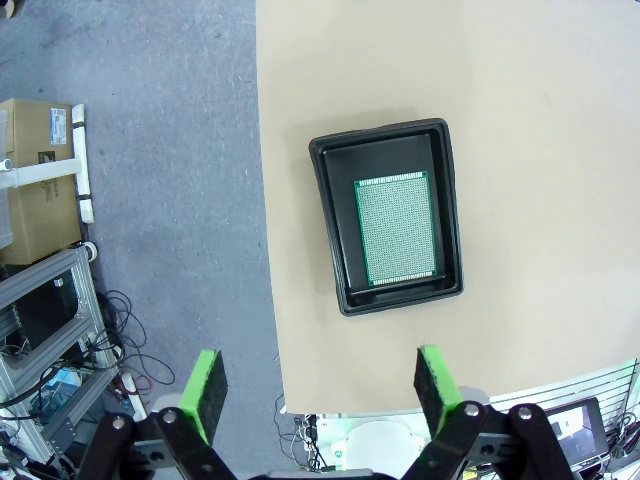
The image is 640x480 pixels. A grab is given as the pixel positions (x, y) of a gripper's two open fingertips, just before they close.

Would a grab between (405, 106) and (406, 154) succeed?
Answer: Yes

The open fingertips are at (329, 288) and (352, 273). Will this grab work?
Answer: Yes

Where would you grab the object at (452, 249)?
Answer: [[428, 210], [459, 205]]

